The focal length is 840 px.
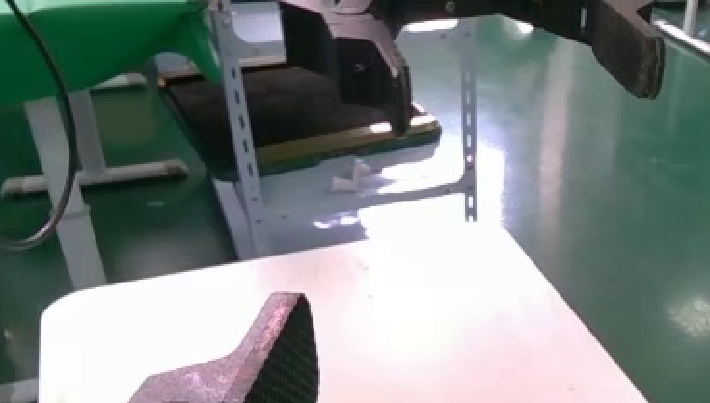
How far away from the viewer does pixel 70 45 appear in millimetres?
1495

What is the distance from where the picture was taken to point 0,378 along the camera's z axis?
6.346ft

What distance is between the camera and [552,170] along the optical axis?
9.033 ft

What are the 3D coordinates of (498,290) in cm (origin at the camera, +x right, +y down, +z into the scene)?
(17.0, 10.4, 97.9)

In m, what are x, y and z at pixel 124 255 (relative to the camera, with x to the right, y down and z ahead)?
(-0.582, 0.147, 2.359)

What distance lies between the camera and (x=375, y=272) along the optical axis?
1.04 m

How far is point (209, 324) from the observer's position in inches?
38.90

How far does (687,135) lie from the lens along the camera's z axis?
9.497 ft

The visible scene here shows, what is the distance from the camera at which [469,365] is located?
34.48 inches

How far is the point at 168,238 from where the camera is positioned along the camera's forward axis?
2412 millimetres

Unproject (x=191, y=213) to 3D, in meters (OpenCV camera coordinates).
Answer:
(-0.439, 0.038, 2.511)

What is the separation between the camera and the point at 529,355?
87.4 cm
